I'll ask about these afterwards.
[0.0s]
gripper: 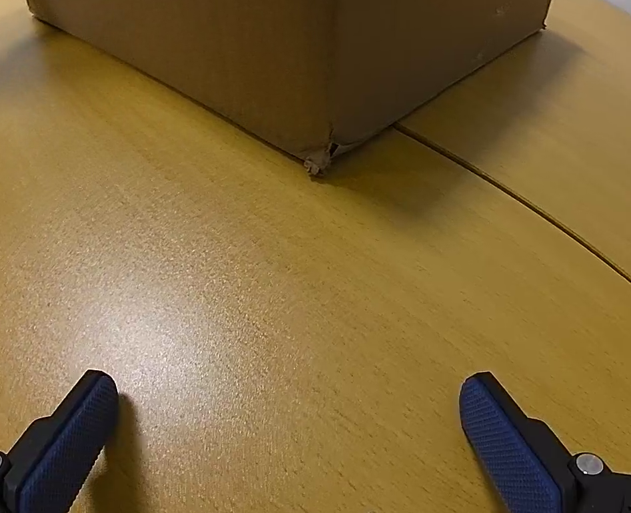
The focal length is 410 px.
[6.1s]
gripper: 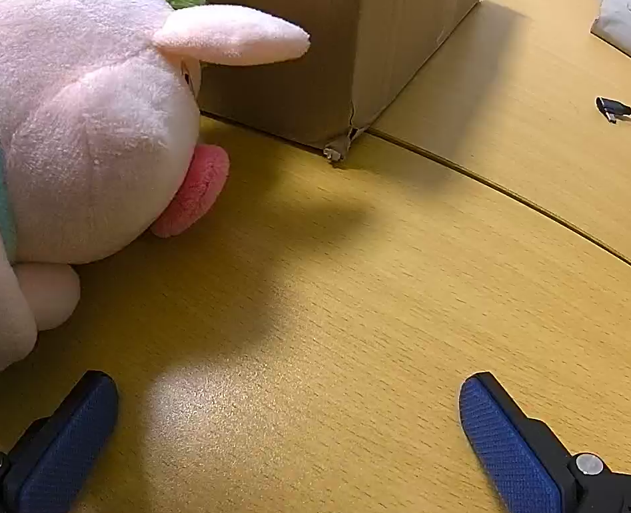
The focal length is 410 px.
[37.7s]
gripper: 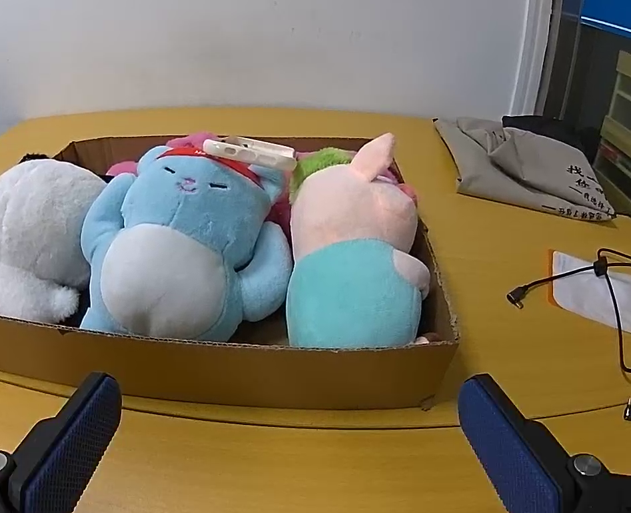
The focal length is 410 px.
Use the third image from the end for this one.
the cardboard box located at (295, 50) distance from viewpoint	127 mm.
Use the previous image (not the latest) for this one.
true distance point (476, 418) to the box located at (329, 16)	134 mm.
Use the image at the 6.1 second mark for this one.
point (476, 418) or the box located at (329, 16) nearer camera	Point (476, 418).
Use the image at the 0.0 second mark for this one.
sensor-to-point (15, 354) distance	116 mm.
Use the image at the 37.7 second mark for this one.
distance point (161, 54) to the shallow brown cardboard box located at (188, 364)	806 mm.
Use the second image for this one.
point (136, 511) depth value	92 mm.
